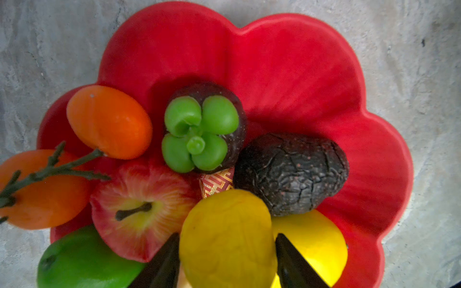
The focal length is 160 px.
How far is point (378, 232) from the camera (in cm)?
11.4
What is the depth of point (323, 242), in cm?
10.6
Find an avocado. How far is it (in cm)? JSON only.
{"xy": [292, 168], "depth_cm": 9.8}
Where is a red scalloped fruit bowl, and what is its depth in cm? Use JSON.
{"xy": [285, 62], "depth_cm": 10.6}
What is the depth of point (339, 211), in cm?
13.3
